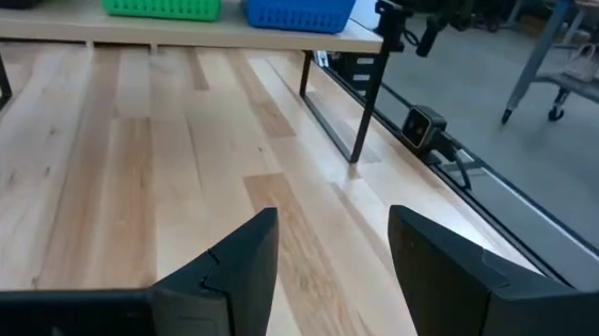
**Question:** From the viewpoint of this shot, is the spot at pixel (261, 269) under 1 in away? Yes or no?
**Answer:** No.

**Question:** Calculate the distance from the spot at pixel (400, 174) to the spot at pixel (76, 67). I need it in inches. Leave out the unit.
**Answer:** 20.6

**Question:** Estimate the distance that separates the spot at pixel (427, 175) and the spot at pixel (261, 269). I need it in inches. Leave out the unit.
**Answer:** 15.2

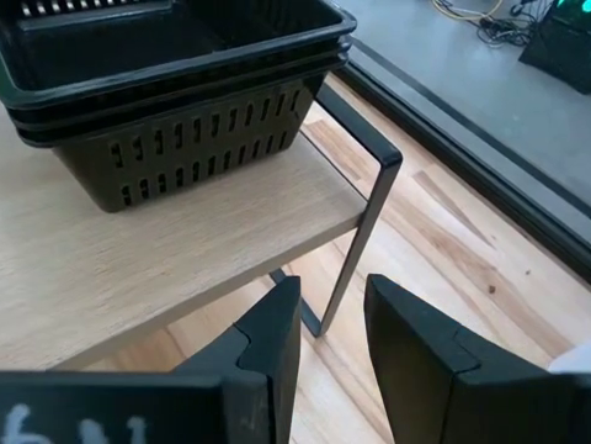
**Question:** From the viewpoint of this shot, is the spot at pixel (171, 357) under 6 in away? Yes or no?
**Answer:** No.

**Question:** Calculate the distance from the spot at pixel (440, 386) to the spot at pixel (585, 110). I need it in inches. Leave out the unit.
**Answer:** 120.8

**Question:** Estimate the distance that separates the spot at pixel (171, 357) and the spot at pixel (144, 267). I need it in inches. Leave out the unit.
**Answer:** 6.1

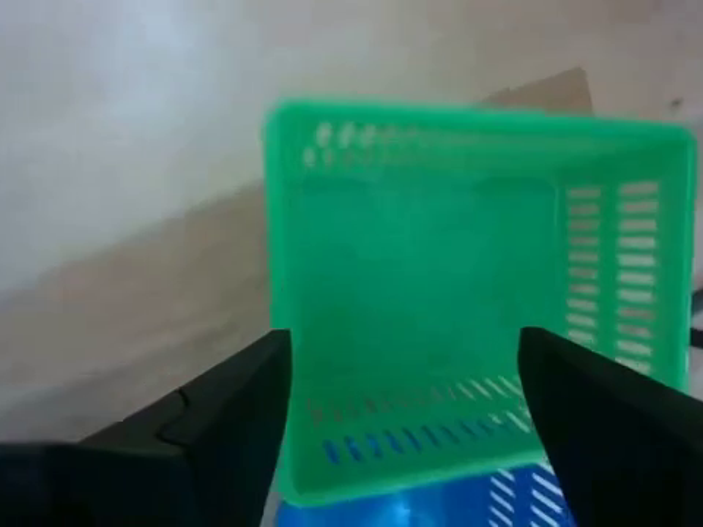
**Question:** From the viewpoint of this shot, is the spot at pixel (582, 378) under 6.1 in away? Yes or no?
**Answer:** Yes.

**Question:** Calculate the distance from the spot at pixel (25, 312) to the spot at pixel (498, 31). I need it in inches. Leave out the unit.
**Answer:** 8.5

**Question:** Estimate the distance that separates the spot at pixel (423, 198) and the spot at pixel (476, 226). I need it in inches. Leave out the unit.
**Answer:** 1.1

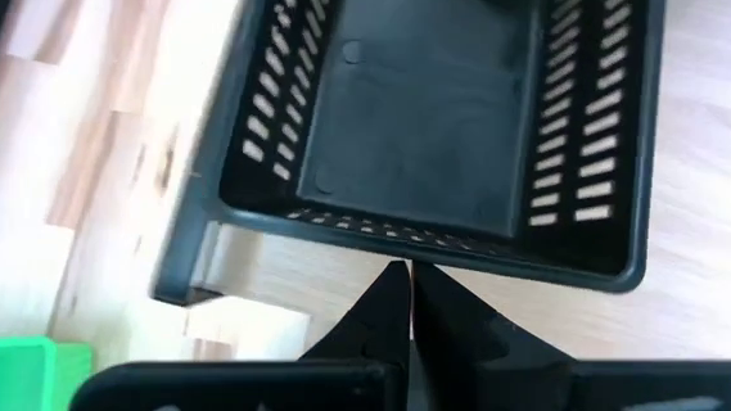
**Question:** From the viewpoint of this shot, is the spot at pixel (194, 351) under 5 in away? Yes or no?
**Answer:** No.

**Question:** Calculate the distance from the spot at pixel (249, 342) to the spot at pixel (121, 40). I need it in inches. Leave out the unit.
**Answer:** 9.8

**Question:** Estimate the distance that separates the spot at pixel (194, 351) and the spot at pixel (79, 127). I need it in inches. Leave out the unit.
**Answer:** 7.3

